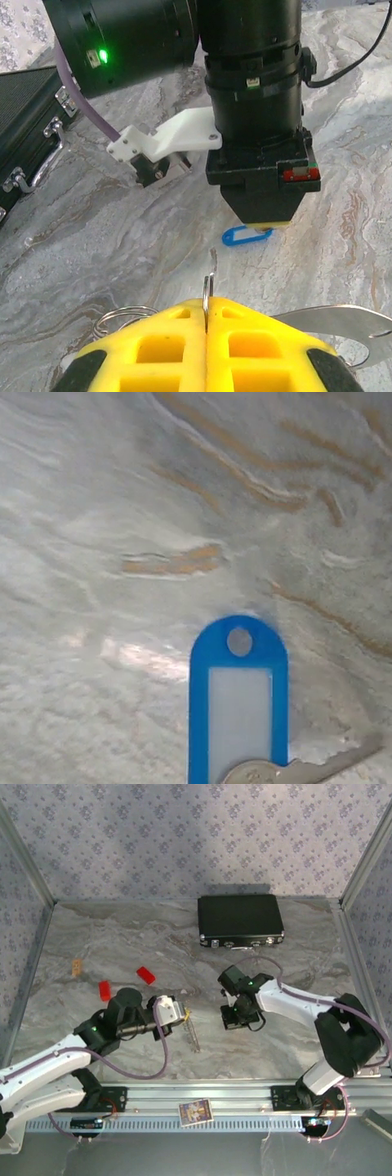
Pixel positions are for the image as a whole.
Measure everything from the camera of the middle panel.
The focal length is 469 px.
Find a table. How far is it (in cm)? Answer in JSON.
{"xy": [28, 526], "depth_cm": 10.8}
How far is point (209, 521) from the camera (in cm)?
9.9
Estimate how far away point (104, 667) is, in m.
0.12
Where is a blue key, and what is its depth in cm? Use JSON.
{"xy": [238, 701], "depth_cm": 11.0}
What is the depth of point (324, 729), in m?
0.11
